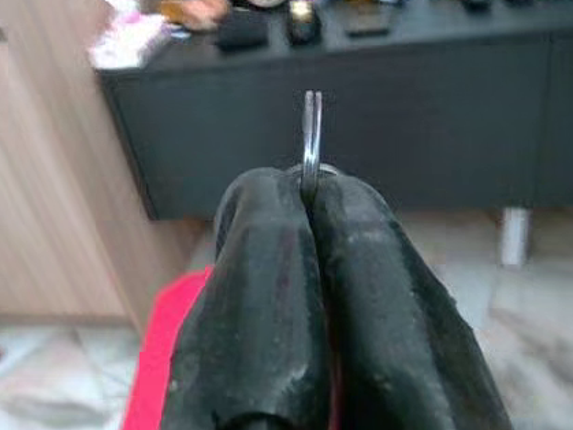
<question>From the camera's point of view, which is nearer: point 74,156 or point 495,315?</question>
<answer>Point 74,156.</answer>
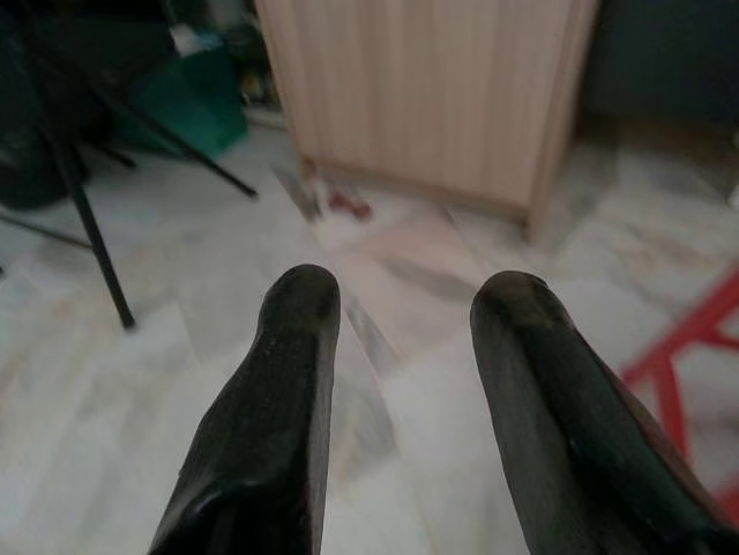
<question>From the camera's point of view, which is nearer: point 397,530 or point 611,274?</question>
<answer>Point 397,530.</answer>
